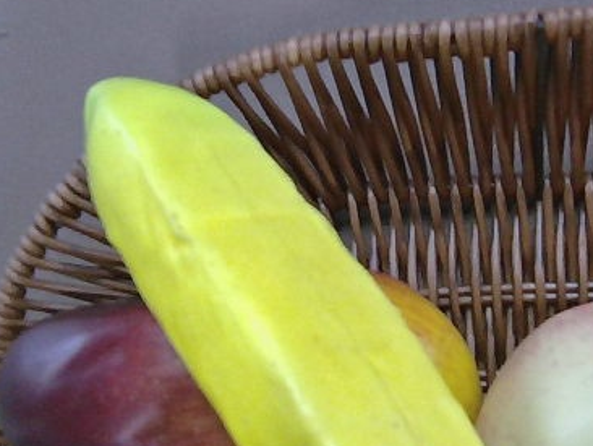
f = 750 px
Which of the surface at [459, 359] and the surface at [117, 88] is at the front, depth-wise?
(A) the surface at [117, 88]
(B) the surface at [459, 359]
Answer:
A
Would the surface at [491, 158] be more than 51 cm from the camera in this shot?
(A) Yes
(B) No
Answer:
B
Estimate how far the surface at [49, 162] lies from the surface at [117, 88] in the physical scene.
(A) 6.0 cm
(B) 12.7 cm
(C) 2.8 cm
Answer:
B
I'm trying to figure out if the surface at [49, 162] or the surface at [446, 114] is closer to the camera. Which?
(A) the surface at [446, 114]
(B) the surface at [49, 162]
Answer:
A
